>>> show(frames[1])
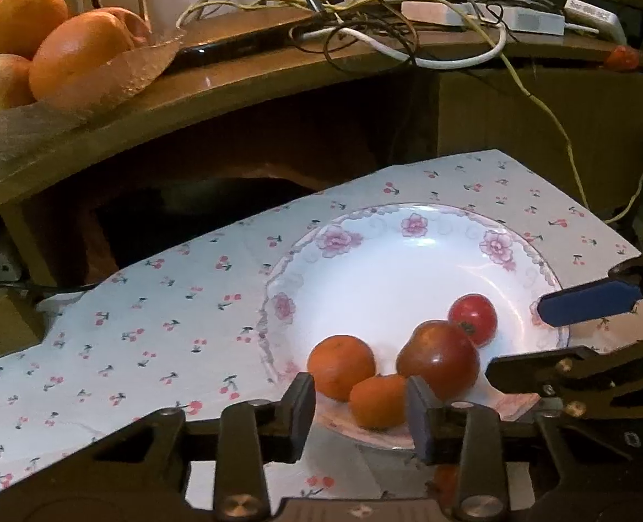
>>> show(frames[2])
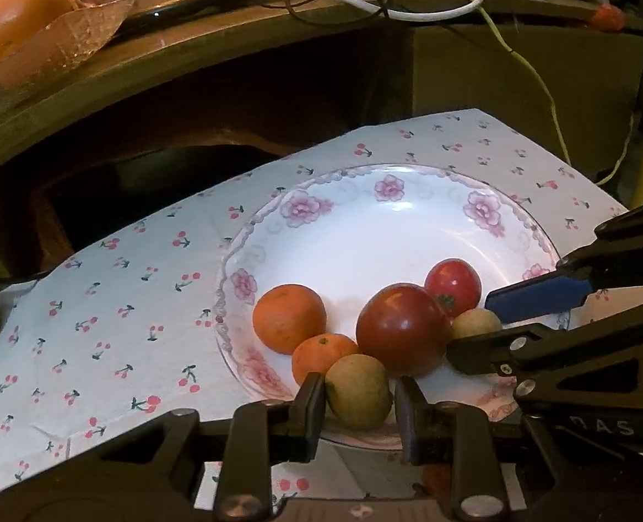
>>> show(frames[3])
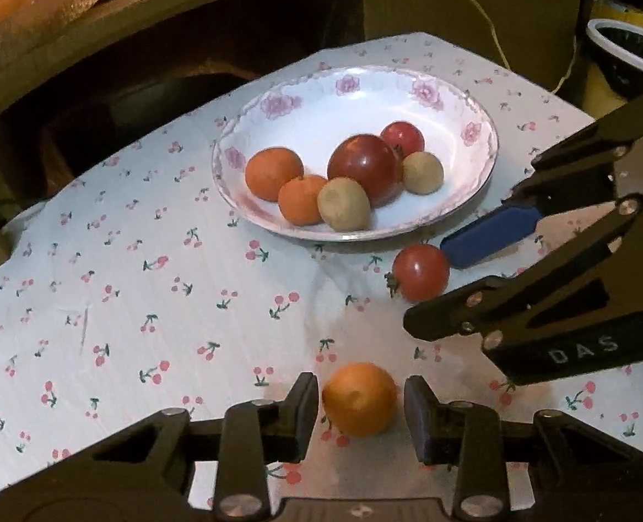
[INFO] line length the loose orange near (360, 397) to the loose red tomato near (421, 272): 0.072 m
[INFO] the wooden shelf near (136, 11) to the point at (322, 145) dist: 0.193 m
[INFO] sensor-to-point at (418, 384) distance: 0.133 m
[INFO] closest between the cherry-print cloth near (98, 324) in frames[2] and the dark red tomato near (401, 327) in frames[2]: the dark red tomato
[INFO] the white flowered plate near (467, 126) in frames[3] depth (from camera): 0.254 m
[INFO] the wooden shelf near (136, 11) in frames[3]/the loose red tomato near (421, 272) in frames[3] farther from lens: the wooden shelf
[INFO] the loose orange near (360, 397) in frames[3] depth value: 0.148 m
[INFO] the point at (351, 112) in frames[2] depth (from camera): 0.442 m
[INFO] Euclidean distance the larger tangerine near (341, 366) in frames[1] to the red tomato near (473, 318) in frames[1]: 0.077 m
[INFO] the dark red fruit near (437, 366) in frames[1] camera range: 0.185 m
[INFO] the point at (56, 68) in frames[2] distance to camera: 0.209 m
